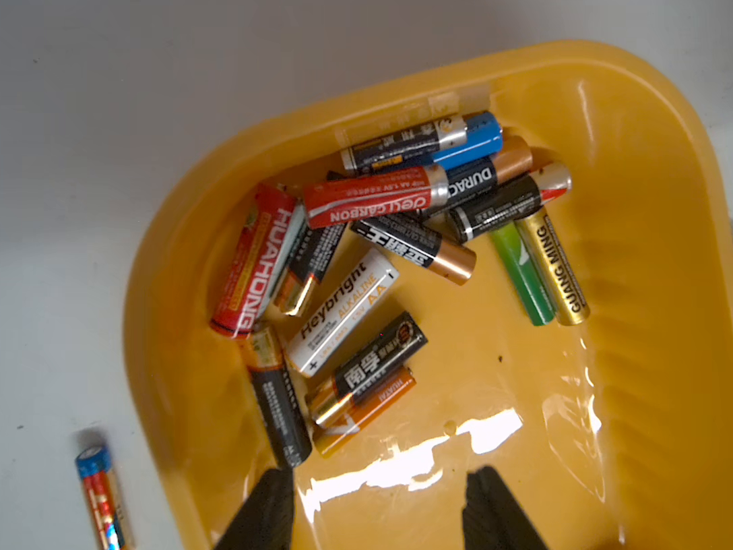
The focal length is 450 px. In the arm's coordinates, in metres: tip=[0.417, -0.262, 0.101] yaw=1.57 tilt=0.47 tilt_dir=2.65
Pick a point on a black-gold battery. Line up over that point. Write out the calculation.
Black-gold battery: pixel (539, 235)
Where the gripper would land: (338, 365)
Offset right in the picture ≈ 0.077 m
Offset up in the picture ≈ 0.043 m
Picture right, in the arm's axes = (cos(yaw), sin(yaw)) = (cos(1.57), sin(1.57)) = (0.001, 1.000)
Picture up, in the arm's axes = (-sin(yaw), cos(yaw)) = (-1.000, 0.001)
Move = offset right * picture right + offset up * picture up = 0.077 * (0.001, 1.000) + 0.043 * (-1.000, 0.001) = (-0.043, 0.077) m
Target = tip + move = (0.417, -0.262) + (-0.043, 0.077) = (0.374, -0.185) m
Distance to move = sqrt((-0.043)^2 + 0.077^2) = 0.088 m
Lined up before moving (within 0.02 m)? 0.088 >= 0.02, so no
